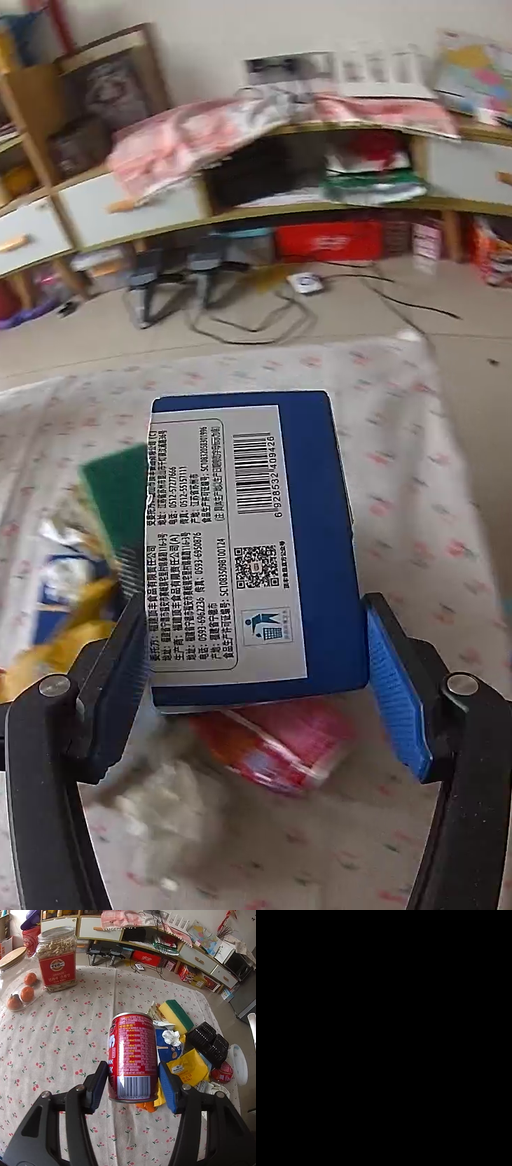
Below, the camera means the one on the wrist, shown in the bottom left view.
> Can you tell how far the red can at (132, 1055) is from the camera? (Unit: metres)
0.103
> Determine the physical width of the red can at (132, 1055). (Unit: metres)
0.046
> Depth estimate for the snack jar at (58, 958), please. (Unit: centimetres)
17.5
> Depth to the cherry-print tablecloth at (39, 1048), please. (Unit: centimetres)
17.4
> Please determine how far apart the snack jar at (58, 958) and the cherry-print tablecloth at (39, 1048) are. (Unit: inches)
7.0
